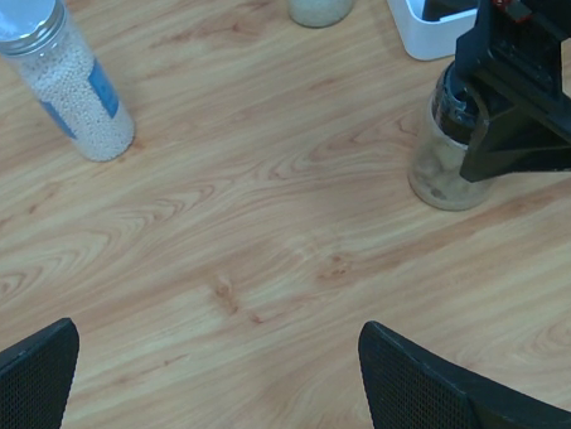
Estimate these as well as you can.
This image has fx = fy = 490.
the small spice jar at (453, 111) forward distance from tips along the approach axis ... 17.9 centimeters
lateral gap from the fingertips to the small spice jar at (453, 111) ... 13.9 centimeters to the right
